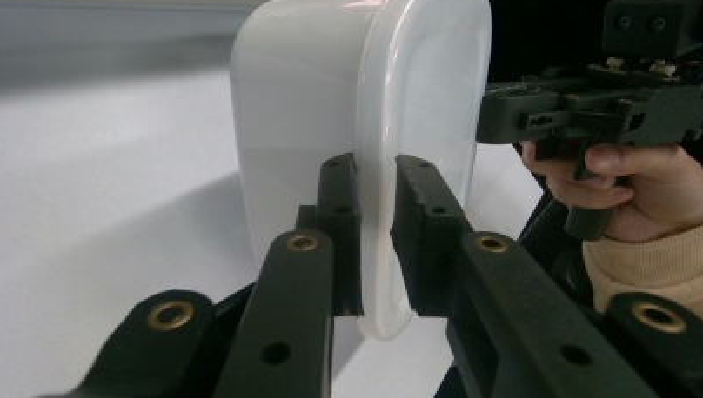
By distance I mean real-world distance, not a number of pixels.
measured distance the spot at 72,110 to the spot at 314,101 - 5 inches
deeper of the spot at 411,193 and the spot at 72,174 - The spot at 72,174
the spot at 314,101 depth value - 5 inches
